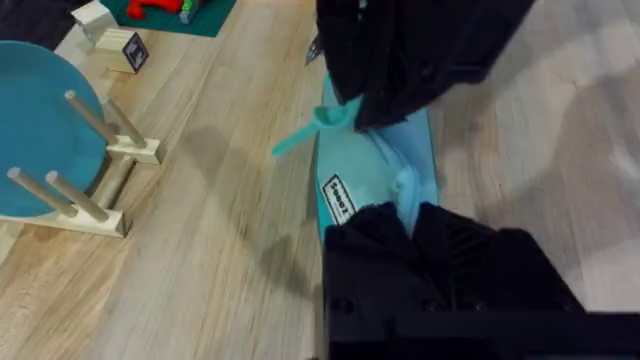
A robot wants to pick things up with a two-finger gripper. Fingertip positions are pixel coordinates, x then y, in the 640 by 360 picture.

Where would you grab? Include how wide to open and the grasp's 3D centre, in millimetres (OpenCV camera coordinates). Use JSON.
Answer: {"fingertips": [[96, 59], [153, 59]], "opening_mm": 58, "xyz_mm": [-193, -125, 366]}

